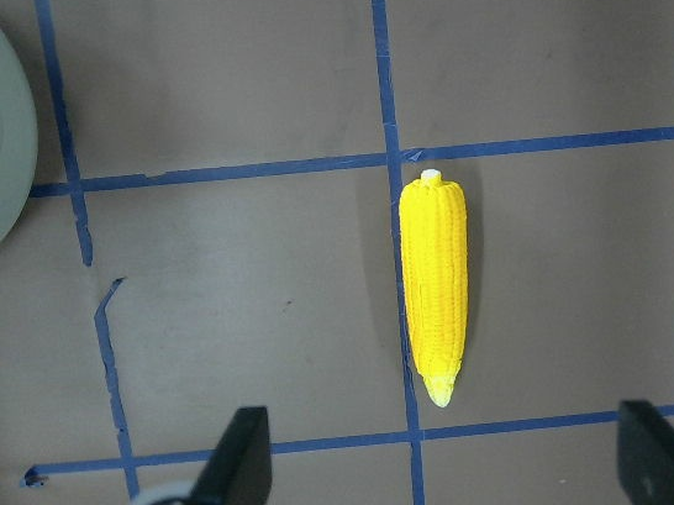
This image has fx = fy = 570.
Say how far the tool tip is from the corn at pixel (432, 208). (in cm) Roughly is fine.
From the fingertips, the distance to the corn at pixel (432, 208) comes to 25 centimetres.

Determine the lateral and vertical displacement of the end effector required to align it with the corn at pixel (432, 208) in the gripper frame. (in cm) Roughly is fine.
To center the corn at pixel (432, 208) on the tool axis, the gripper moves 1 centimetre right and 3 centimetres up.

